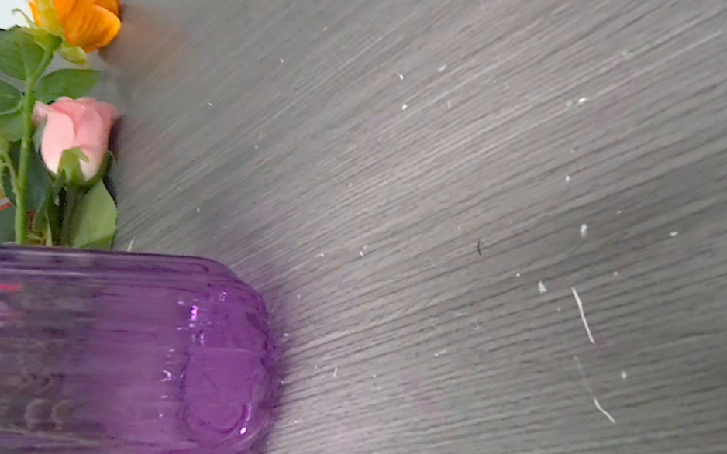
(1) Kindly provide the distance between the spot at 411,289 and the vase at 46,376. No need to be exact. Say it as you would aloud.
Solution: thirteen centimetres
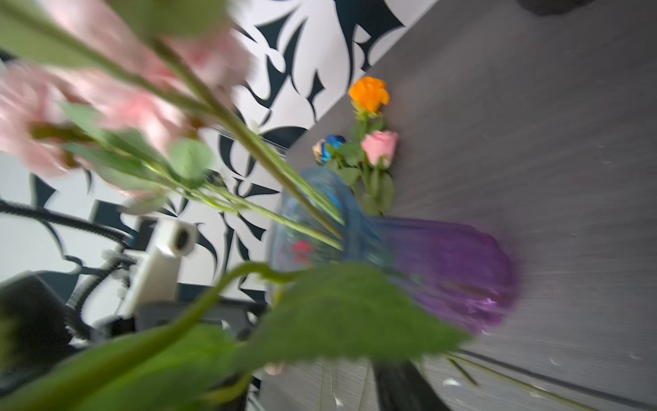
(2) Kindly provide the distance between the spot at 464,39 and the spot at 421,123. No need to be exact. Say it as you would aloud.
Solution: twelve centimetres
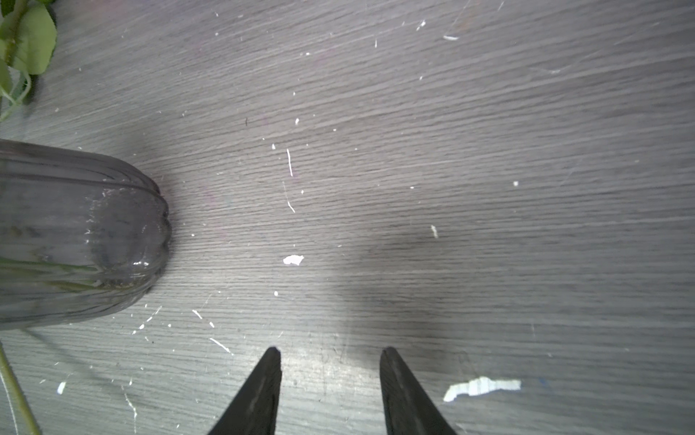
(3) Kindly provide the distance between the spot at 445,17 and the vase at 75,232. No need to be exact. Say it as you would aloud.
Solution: twenty-three centimetres
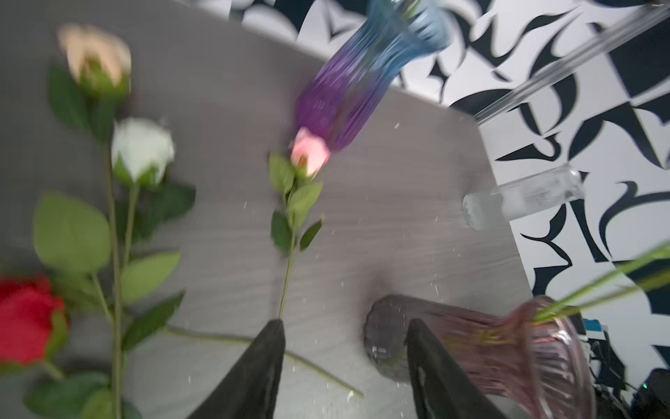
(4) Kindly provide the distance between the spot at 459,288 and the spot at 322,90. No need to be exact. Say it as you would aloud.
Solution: forty-three centimetres
